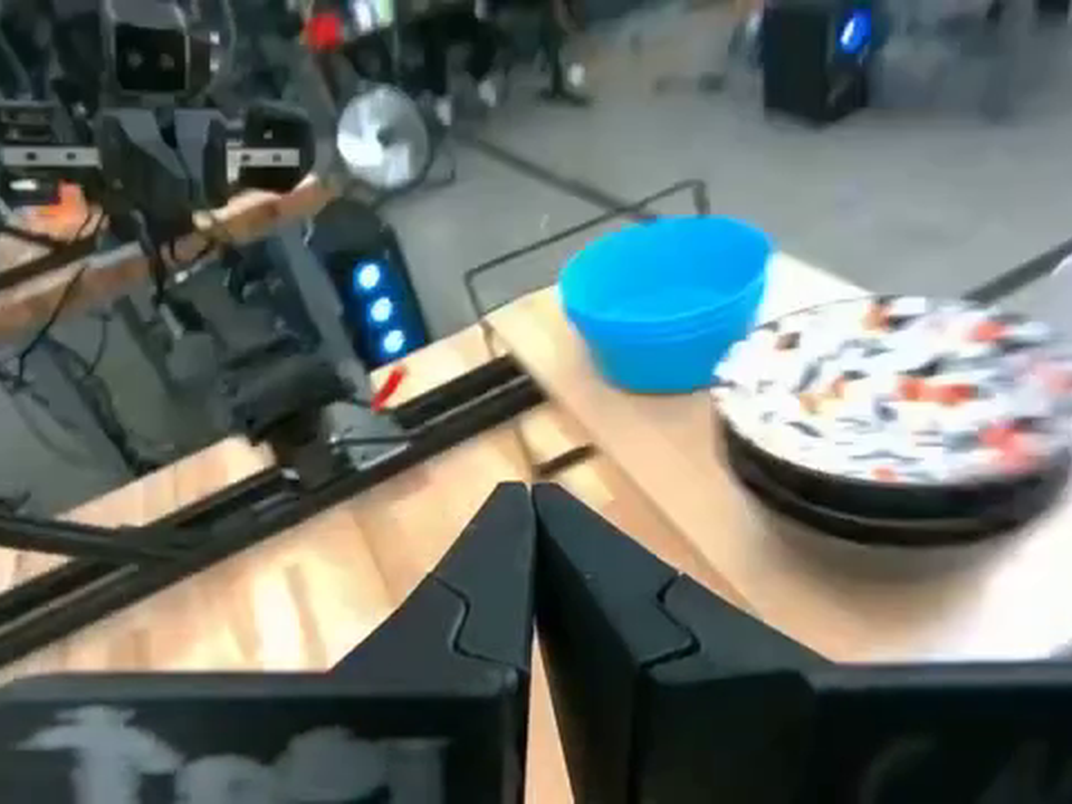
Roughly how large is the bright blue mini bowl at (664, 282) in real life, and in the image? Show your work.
True size ≈ 10.4 cm
Opposite edges: (563, 304), (758, 304)
Apparent size = 758 - 563 = 195 px
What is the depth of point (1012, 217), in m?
2.280
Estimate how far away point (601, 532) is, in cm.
8.8
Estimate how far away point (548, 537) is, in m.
0.090
